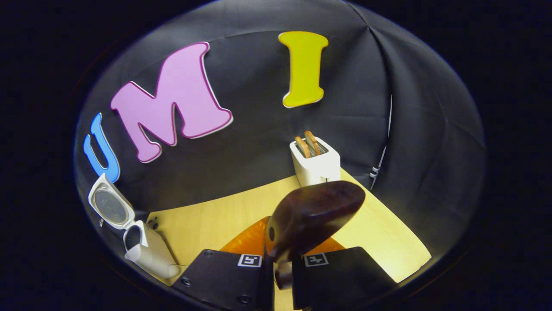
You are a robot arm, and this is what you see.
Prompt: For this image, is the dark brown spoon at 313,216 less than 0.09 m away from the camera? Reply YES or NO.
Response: YES

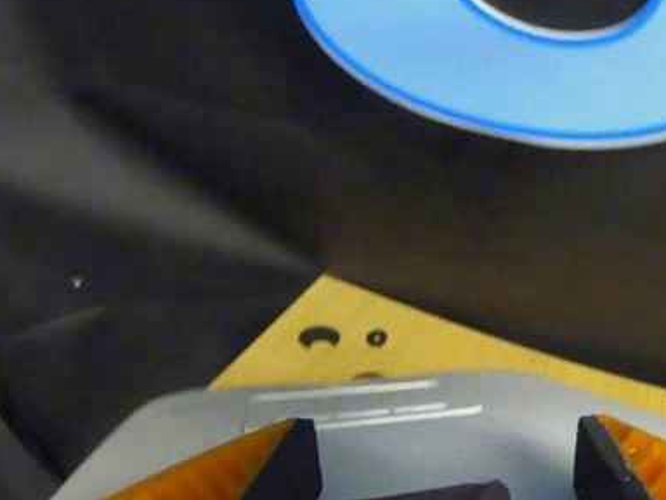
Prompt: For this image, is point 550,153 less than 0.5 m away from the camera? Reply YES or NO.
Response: YES

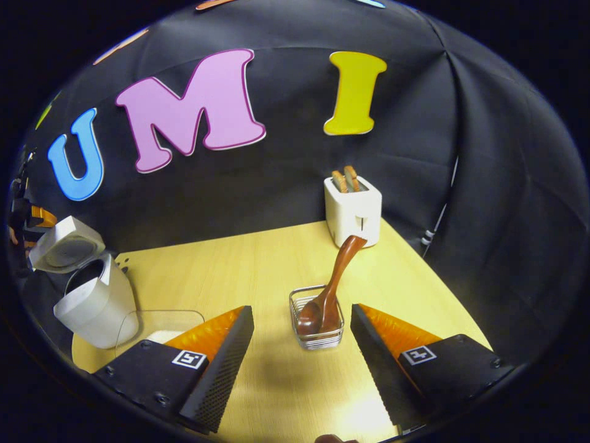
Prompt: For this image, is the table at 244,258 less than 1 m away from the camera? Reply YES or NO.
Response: YES

